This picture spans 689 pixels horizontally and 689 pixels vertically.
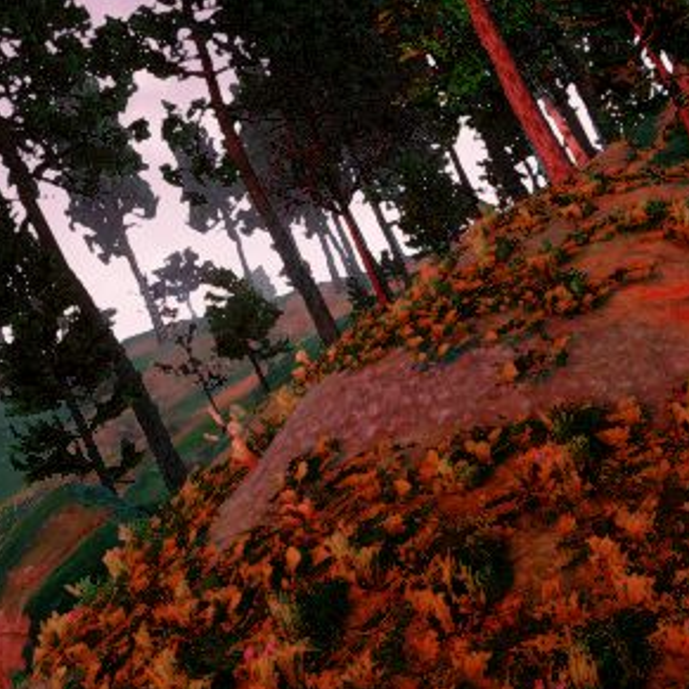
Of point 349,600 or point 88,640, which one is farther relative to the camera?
point 88,640

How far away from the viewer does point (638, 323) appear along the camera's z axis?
6.96m

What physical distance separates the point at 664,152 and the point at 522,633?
15.4 m

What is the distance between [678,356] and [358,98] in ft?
195

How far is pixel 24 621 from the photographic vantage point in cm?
1884

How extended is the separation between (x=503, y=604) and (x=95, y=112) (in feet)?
138

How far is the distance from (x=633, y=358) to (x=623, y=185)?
5.32m

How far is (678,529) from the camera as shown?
4.74 meters

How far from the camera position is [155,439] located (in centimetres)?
3809

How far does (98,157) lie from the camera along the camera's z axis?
43798 mm

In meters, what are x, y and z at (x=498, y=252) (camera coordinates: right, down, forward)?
(2.28, -1.36, 10.91)

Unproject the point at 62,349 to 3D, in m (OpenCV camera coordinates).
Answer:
(-10.58, -0.21, 32.38)

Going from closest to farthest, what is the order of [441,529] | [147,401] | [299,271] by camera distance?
[441,529] < [299,271] < [147,401]

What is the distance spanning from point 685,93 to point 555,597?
73.0 ft

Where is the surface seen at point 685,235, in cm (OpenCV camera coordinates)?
(404, -126, 840)

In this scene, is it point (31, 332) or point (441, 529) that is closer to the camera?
point (441, 529)

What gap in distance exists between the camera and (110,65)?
3651cm

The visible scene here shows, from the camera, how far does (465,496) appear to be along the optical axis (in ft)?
20.3

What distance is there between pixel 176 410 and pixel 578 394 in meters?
73.6

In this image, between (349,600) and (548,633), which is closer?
(548,633)

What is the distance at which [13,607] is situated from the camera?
772 inches

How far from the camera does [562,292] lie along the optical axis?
7620 mm

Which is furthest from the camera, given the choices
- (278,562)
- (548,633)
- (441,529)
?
(278,562)
